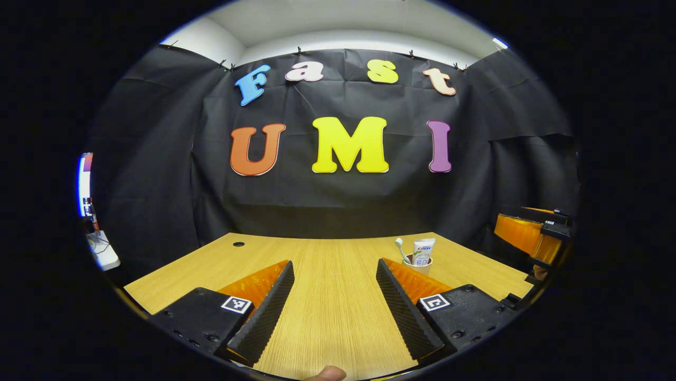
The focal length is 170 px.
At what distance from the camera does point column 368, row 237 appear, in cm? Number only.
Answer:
53.8
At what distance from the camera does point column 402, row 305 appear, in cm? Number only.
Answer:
7.0
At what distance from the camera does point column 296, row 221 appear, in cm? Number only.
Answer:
50.8
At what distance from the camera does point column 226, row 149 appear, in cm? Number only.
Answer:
48.3
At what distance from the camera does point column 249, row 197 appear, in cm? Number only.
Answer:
49.2
